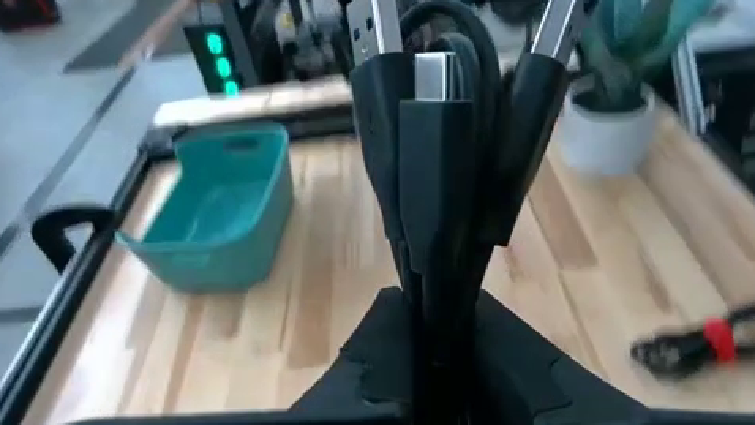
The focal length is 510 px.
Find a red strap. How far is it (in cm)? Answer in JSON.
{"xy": [717, 329], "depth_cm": 39.2}
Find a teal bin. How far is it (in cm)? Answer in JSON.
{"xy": [207, 245], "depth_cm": 47.1}
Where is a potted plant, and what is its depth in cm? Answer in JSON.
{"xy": [632, 33], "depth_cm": 48.6}
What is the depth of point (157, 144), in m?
0.734
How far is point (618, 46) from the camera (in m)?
0.497
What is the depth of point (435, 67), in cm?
9.4
